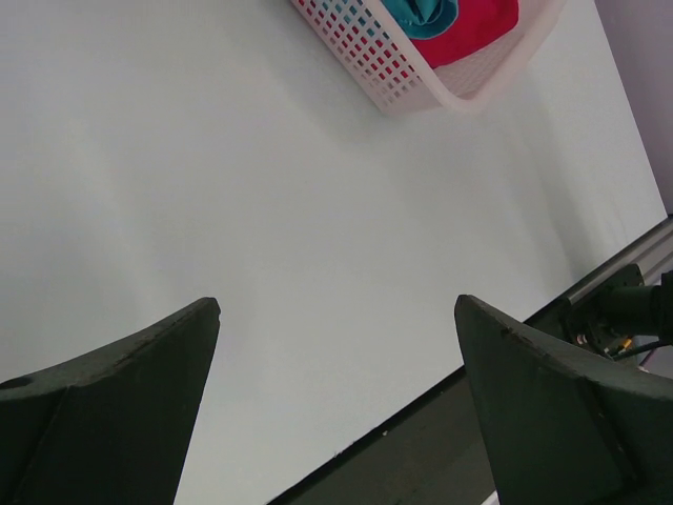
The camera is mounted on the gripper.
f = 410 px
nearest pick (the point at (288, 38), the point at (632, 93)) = the point at (288, 38)
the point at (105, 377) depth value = 7.9 centimetres
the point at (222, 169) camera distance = 32.8 centimetres
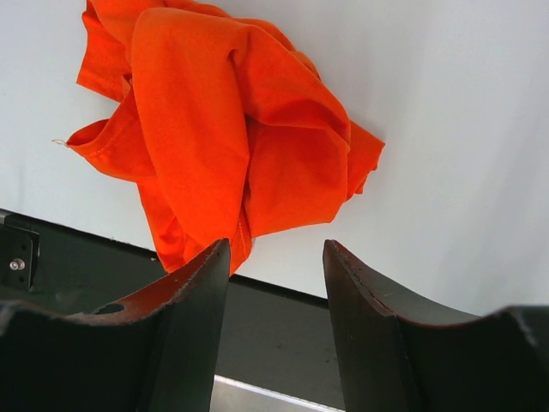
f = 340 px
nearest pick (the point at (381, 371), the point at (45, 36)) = the point at (381, 371)
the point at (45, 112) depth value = 34.1 centimetres
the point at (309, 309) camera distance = 36.0 centimetres
